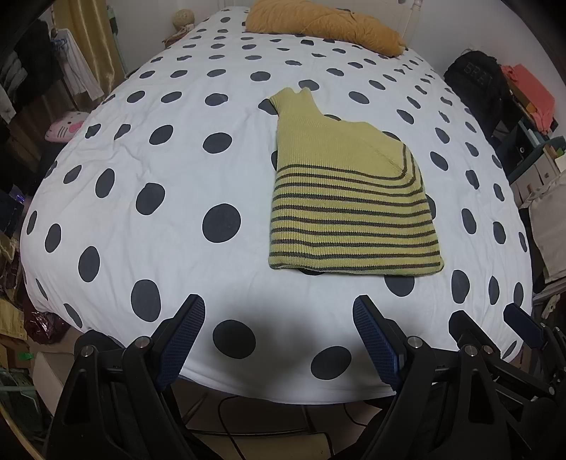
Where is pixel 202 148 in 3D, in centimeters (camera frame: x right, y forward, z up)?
(-14.4, 37.2, 16.8)

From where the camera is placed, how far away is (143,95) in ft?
1.488

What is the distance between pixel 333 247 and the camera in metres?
0.275

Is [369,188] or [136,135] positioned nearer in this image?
[369,188]

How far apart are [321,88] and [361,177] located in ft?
1.172

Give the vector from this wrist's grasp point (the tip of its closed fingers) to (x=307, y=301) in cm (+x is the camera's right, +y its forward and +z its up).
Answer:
(3.8, 14.7, -5.0)

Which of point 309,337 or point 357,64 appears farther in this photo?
point 357,64

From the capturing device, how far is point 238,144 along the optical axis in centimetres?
37.8

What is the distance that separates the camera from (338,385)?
27.1 cm

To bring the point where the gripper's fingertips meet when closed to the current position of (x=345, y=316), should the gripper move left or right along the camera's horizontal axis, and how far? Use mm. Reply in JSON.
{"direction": "right", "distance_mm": 92}

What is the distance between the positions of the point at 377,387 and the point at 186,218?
0.412 metres

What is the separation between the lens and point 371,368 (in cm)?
26.7

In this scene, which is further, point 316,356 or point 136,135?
point 136,135

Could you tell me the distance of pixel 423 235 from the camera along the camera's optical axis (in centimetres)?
27.8

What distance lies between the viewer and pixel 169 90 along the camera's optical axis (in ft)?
1.519

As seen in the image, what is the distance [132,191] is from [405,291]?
0.488 m

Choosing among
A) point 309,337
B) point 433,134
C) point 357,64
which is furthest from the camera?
point 357,64

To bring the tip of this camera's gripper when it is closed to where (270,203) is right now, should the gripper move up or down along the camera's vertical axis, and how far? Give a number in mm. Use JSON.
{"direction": "up", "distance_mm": 86}

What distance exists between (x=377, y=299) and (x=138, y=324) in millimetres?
347

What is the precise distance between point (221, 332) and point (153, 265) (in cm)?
14.0

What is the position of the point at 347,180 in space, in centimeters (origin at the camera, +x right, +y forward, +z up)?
(10.0, 29.7, 8.2)

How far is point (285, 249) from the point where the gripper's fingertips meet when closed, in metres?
0.147

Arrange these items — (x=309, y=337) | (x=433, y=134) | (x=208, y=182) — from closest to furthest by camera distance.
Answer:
1. (x=309, y=337)
2. (x=208, y=182)
3. (x=433, y=134)

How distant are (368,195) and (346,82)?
18.34 inches

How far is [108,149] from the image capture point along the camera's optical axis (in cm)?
36.5

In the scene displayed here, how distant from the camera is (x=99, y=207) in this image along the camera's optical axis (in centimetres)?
31.1

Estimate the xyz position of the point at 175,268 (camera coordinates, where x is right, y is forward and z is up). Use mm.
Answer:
(-146, 285, -45)
